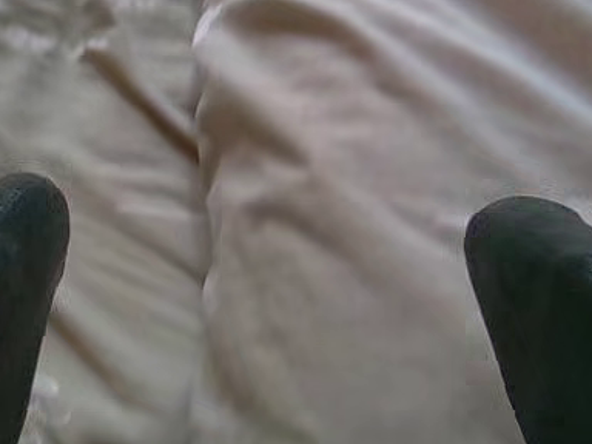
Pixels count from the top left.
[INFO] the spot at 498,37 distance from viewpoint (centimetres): 26
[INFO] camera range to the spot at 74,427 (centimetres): 25
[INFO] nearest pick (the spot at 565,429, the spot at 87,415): spot at 565,429
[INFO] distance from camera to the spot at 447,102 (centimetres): 24
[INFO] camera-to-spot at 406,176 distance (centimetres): 22
